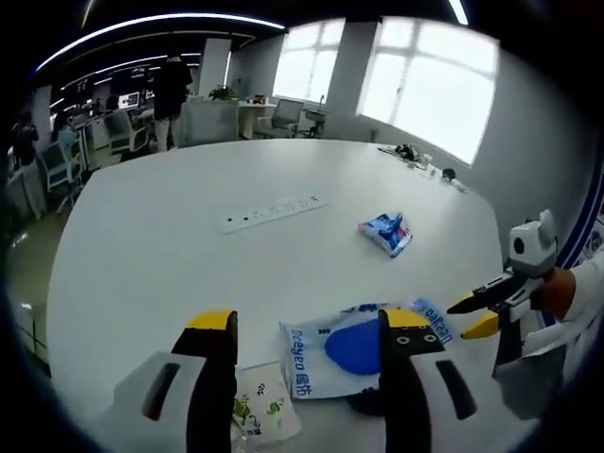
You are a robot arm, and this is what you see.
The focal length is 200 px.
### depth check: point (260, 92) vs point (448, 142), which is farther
point (260, 92)

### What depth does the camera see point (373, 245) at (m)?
0.41 m

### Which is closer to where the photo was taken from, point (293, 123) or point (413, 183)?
point (413, 183)

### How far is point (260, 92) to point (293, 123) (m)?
2.41 m

